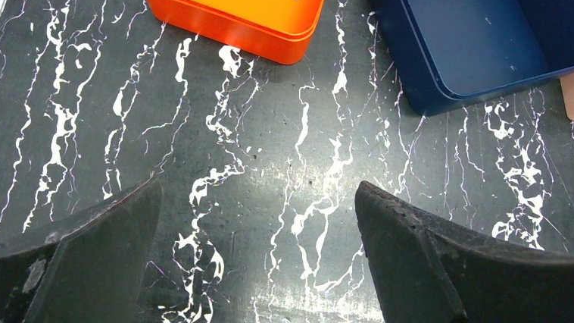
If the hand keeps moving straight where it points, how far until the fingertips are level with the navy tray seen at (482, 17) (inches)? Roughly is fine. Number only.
11
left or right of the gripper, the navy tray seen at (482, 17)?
right
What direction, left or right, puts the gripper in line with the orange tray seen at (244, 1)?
left
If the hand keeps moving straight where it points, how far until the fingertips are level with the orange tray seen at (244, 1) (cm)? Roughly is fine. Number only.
29
